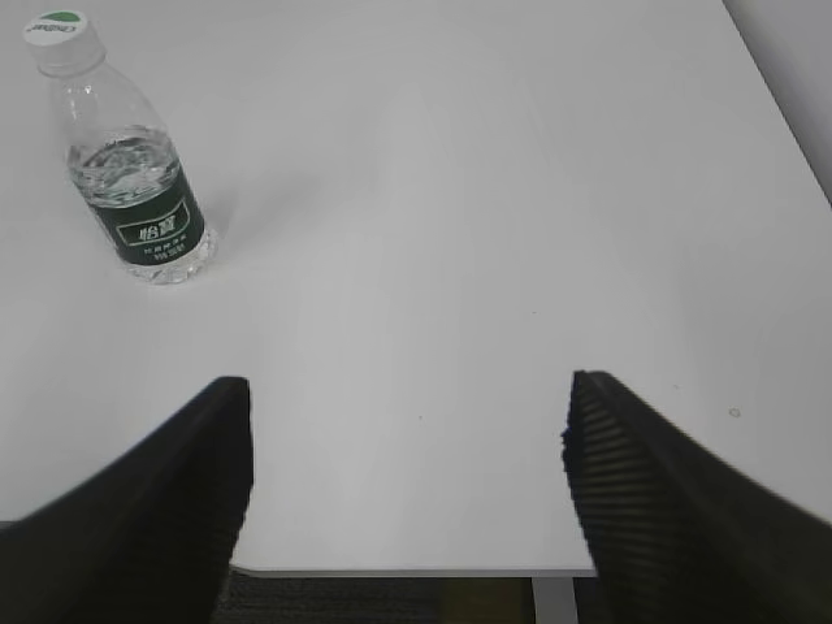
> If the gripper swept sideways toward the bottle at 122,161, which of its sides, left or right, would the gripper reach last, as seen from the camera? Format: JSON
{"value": "left"}
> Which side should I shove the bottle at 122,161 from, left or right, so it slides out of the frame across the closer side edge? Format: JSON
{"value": "right"}
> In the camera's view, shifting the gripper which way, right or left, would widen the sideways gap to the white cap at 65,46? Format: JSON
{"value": "right"}
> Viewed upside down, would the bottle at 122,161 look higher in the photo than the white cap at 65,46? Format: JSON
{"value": "yes"}
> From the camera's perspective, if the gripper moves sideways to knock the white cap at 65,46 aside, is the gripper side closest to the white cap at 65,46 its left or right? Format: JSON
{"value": "left"}
